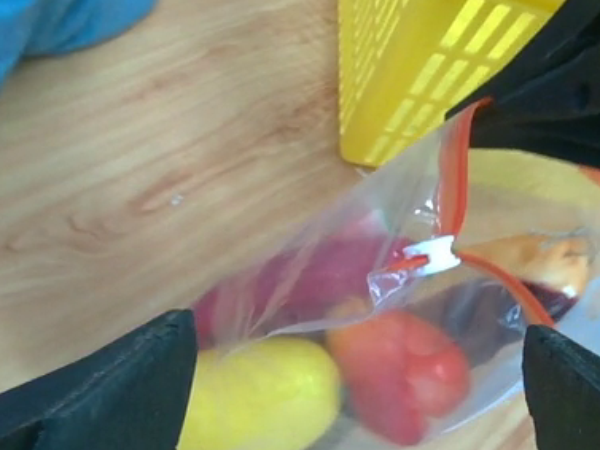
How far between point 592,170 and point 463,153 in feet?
0.222

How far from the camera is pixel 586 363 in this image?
108 millimetres

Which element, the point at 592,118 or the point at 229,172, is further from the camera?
the point at 229,172

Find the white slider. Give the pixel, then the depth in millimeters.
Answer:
(433, 253), 184 millimeters

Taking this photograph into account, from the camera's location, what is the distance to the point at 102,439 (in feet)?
0.326

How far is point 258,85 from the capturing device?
1.705 feet

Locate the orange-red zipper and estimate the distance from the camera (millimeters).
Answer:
[454, 186], 194 millimeters

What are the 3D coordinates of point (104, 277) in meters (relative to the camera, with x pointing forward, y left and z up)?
(0.414, 0.126, -0.034)

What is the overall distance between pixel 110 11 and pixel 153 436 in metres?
0.415

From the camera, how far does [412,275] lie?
18.5 centimetres

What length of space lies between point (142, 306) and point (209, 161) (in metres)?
0.123

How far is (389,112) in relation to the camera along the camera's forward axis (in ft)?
1.395

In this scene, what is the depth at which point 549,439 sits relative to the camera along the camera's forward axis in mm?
119

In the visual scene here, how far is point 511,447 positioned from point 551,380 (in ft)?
1.193

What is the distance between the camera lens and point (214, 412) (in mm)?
289

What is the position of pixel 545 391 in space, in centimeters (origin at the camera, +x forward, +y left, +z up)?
(12.3, -5.1, -3.5)

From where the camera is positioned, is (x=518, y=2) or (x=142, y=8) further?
(x=142, y=8)

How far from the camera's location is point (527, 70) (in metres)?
0.198

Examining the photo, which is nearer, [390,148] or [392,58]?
[392,58]
